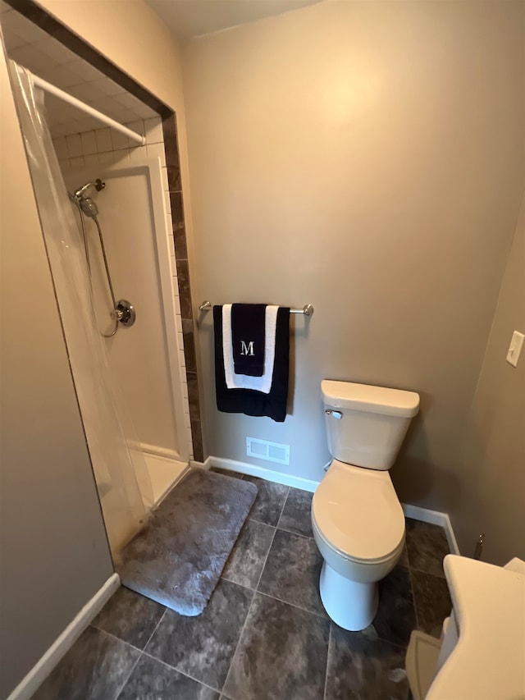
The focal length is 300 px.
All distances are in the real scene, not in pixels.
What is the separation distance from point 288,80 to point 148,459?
226 centimetres

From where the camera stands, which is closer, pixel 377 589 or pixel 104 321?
pixel 377 589

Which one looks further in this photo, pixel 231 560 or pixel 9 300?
pixel 231 560

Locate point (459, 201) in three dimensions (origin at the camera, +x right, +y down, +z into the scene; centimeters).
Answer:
(79, -59, 119)

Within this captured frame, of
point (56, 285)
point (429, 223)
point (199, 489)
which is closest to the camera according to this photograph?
point (56, 285)

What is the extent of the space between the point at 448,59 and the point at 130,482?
218 centimetres

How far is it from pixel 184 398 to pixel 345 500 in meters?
1.11

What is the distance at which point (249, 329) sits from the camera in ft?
5.03

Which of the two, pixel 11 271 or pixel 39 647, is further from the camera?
pixel 39 647

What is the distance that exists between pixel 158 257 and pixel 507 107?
1614mm

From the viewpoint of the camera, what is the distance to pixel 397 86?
1150 millimetres

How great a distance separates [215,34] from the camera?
131cm

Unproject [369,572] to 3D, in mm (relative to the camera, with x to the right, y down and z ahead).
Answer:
(366, 761, 1017)

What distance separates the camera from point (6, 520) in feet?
2.85

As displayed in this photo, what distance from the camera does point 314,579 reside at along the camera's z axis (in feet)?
4.37

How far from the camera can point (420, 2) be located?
42.0 inches

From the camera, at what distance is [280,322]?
1.49m

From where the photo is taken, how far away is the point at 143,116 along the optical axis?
4.72 feet

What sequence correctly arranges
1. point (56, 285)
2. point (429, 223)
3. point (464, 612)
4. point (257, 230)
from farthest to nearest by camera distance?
point (257, 230) → point (429, 223) → point (56, 285) → point (464, 612)

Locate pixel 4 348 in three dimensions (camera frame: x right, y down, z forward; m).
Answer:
(-0.71, 0.00, 0.82)

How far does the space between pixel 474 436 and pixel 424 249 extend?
2.83ft

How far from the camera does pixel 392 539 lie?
1056 mm

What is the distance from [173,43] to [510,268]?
1.73 metres
